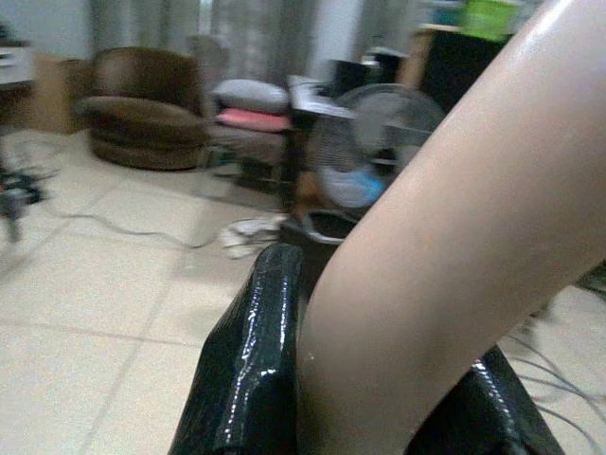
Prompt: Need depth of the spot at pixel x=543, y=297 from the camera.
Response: 6.7 cm

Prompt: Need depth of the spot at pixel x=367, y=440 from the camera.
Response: 6.1 cm

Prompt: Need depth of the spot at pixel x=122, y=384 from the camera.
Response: 93.8 cm

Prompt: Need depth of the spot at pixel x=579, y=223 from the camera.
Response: 5.4 cm

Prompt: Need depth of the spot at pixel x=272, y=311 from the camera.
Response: 6.0 cm

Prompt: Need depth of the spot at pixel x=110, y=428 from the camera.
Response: 85.8 cm

